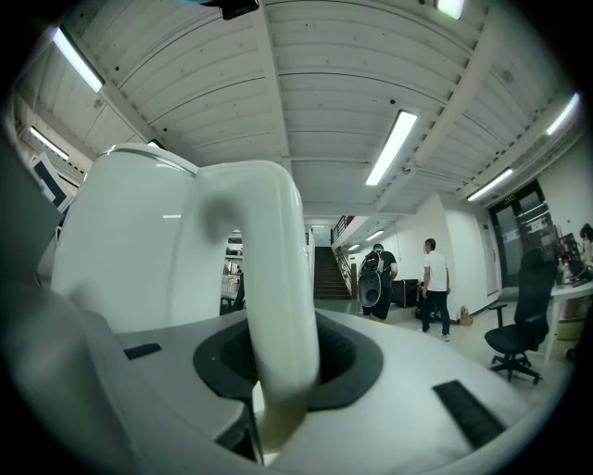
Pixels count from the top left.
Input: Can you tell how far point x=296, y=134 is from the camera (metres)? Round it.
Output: The camera is 1.53 metres from point x=296, y=134.
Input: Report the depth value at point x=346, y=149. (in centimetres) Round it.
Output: It's 171 centimetres away.
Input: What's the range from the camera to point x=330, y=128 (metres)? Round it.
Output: Maybe 1.42 metres.
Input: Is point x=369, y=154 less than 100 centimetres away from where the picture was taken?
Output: nope
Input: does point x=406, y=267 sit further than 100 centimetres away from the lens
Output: yep
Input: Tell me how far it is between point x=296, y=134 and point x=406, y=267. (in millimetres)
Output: Just about 4082 millimetres.
